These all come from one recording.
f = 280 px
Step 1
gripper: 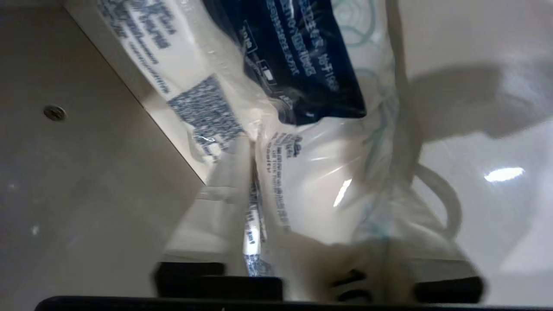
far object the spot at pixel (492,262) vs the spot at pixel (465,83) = spot at pixel (492,262)
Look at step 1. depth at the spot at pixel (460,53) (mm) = 117
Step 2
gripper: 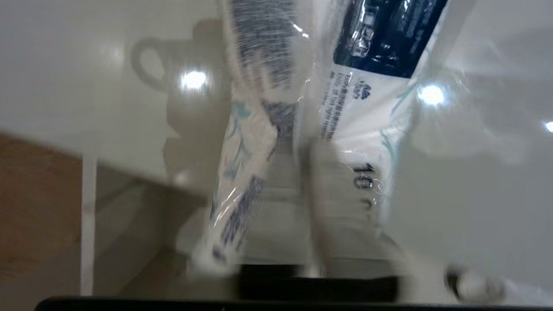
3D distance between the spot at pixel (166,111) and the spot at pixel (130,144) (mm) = 37
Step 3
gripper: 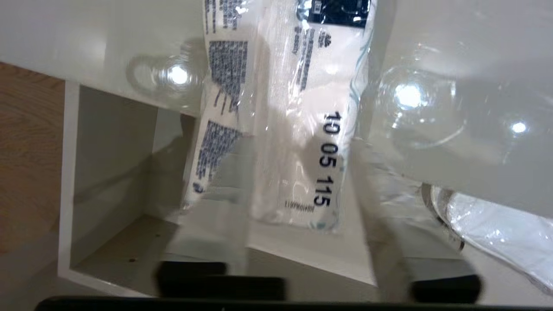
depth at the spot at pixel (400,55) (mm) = 202
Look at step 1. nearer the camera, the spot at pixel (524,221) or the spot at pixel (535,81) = spot at pixel (535,81)
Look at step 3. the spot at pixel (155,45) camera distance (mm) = 209
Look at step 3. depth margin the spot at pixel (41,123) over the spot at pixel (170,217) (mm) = 459
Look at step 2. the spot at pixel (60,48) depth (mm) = 193
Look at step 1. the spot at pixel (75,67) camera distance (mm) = 142
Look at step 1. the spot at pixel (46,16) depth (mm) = 137
